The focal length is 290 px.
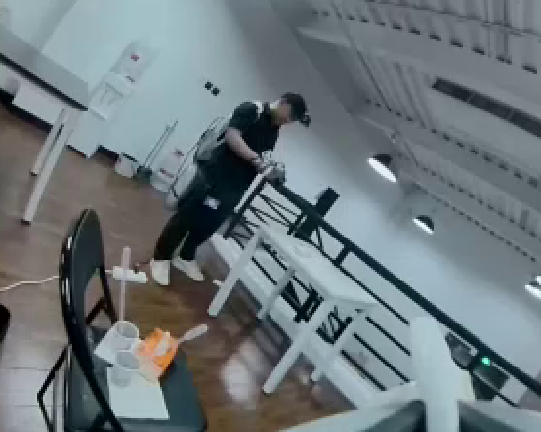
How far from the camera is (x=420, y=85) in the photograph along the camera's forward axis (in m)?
3.00

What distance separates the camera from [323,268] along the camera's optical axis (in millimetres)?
1885

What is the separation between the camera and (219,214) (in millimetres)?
2199

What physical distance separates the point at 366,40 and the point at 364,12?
0.30 meters

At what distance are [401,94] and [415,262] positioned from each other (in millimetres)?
3025

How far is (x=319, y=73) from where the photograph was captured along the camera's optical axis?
4.06 m

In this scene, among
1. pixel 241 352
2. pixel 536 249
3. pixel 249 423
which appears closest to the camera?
pixel 249 423

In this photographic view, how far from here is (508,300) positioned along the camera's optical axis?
142.15 inches

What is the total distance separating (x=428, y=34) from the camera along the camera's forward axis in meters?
2.23

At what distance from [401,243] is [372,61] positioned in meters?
3.32

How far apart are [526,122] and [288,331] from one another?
2.65 metres

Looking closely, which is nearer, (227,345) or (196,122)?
(227,345)

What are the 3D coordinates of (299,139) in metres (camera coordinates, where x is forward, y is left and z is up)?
(4.521, -0.386, 1.128)

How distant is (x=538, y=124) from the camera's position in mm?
1664

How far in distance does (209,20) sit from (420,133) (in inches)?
117.03

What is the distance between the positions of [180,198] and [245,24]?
238.4 cm

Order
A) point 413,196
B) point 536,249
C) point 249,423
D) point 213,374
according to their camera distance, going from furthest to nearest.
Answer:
1. point 413,196
2. point 536,249
3. point 213,374
4. point 249,423

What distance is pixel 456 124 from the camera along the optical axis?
8.201ft

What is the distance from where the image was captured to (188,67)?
11.412ft

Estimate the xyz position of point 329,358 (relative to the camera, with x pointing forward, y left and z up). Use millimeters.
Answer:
(1874, -332, -963)

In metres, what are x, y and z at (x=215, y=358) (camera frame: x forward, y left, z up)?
(1.684, 0.355, -0.779)

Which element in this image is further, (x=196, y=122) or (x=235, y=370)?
(x=196, y=122)

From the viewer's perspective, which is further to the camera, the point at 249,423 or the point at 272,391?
the point at 272,391
